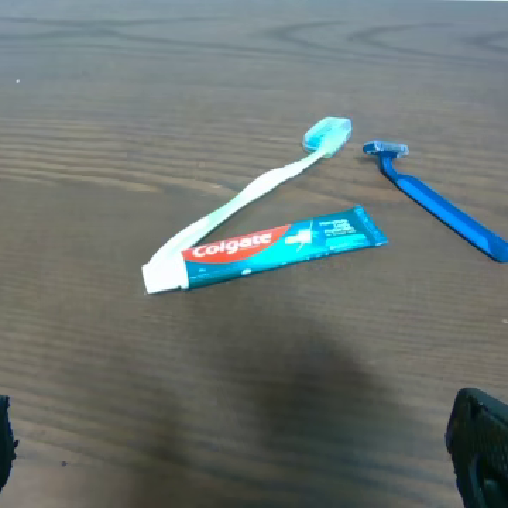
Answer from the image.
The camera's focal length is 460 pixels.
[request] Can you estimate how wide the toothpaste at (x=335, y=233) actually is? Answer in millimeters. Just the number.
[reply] 22
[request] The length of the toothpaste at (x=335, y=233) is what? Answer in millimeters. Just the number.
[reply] 143
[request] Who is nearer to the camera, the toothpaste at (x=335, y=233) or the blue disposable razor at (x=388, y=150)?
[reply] toothpaste
